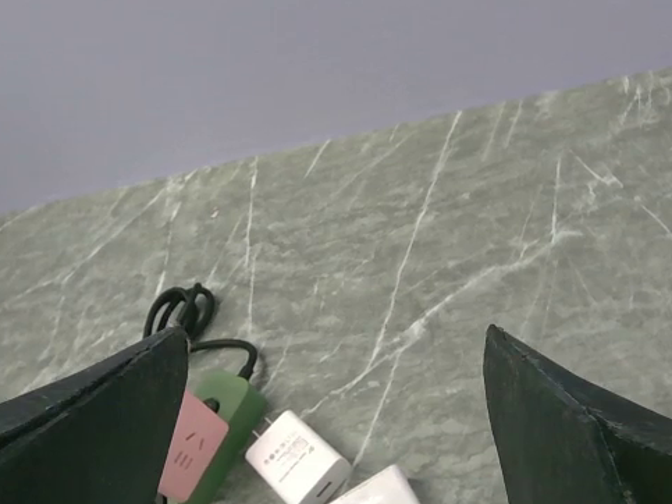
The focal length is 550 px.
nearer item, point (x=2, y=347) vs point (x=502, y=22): point (x=502, y=22)
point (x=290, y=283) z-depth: 50.3 centimetres
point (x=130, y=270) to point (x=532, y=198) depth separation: 13.0 centimetres
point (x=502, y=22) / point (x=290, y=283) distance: 31.3 centimetres
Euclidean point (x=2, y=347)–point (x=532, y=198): 56.3 centimetres
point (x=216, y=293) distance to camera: 52.9 centimetres
